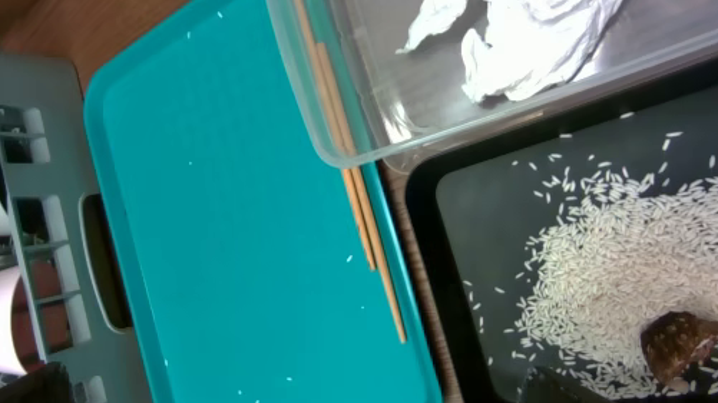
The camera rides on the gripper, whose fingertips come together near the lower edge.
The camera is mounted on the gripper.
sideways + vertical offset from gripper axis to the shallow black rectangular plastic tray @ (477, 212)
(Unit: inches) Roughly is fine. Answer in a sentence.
The gripper should go 5in right and 2in down.
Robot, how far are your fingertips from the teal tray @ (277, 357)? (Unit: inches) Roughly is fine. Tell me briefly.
13in from the fingertips.
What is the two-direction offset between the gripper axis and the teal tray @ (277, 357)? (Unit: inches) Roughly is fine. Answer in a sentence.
Go 1in left and 8in down.
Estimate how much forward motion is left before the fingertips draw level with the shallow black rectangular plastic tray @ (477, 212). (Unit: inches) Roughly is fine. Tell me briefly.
9in from the fingertips.
